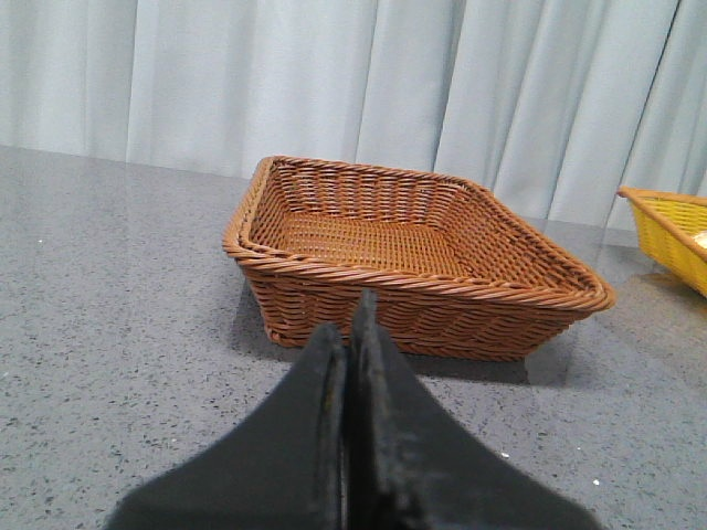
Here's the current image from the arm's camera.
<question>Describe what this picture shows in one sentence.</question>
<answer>A dark gripper points toward an empty-looking brown woven basket on a speckled grey surface, with part of a yellow container at the right and a pale curtain-like backdrop behind.</answer>
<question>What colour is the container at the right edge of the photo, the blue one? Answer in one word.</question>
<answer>Yellow</answer>
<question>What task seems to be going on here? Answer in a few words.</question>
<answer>Possibly moving items between containers</answer>
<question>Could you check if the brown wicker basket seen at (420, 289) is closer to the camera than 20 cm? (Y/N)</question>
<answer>N.</answer>
